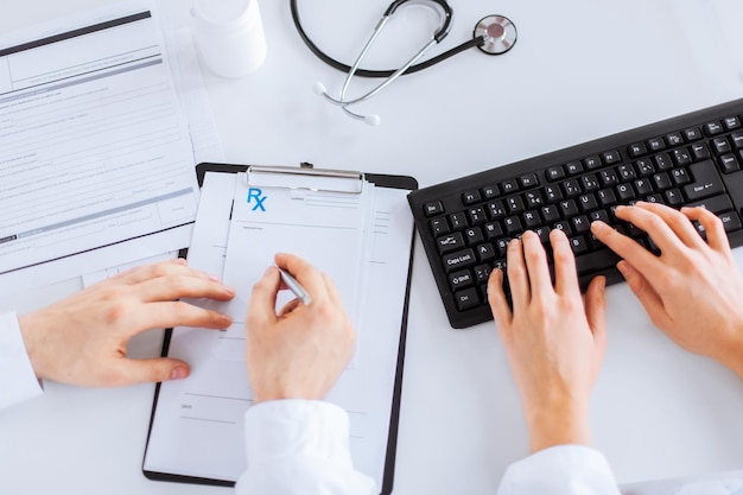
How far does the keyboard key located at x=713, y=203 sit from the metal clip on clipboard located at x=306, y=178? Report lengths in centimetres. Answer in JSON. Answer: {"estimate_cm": 41.5}
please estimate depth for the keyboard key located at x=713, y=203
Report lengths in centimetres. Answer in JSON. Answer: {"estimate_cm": 103.1}
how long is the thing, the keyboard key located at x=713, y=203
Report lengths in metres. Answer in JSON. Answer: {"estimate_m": 0.046}
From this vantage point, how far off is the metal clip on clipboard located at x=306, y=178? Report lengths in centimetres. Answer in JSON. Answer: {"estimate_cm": 105.5}
